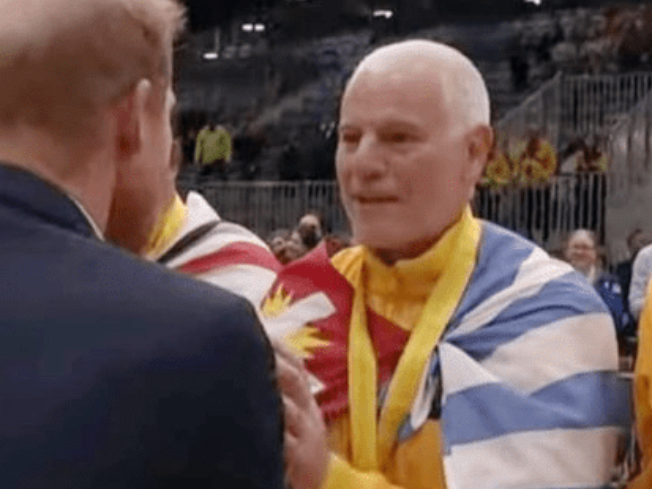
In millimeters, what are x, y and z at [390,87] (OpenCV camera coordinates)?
(87, -211, 2109)

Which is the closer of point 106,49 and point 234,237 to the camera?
point 106,49

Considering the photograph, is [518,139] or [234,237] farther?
[518,139]

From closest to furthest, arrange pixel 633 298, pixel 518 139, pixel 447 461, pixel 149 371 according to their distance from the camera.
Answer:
pixel 149 371, pixel 447 461, pixel 633 298, pixel 518 139

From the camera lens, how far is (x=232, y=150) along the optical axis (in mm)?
19444

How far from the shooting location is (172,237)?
2.06 metres

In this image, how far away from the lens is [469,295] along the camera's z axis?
2060 millimetres

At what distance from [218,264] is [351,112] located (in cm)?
28

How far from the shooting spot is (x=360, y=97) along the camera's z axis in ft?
6.99

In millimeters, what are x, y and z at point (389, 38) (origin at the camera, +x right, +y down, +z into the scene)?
(801, -2624, 19960)

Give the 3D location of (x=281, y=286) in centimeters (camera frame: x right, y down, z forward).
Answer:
(-6, 6, 217)

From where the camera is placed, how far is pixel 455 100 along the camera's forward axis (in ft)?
6.98

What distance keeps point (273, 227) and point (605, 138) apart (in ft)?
11.0

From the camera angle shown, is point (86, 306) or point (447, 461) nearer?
point (86, 306)

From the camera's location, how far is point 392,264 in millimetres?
2126

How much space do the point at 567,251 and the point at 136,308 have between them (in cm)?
921

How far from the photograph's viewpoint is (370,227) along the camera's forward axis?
2118 mm

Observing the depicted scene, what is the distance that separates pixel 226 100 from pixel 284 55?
1.05m

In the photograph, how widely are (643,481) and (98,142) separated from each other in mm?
981

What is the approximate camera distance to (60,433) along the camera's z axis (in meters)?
1.21

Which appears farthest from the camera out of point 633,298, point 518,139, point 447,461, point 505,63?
point 505,63

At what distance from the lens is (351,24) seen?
20552mm

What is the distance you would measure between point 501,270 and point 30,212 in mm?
930
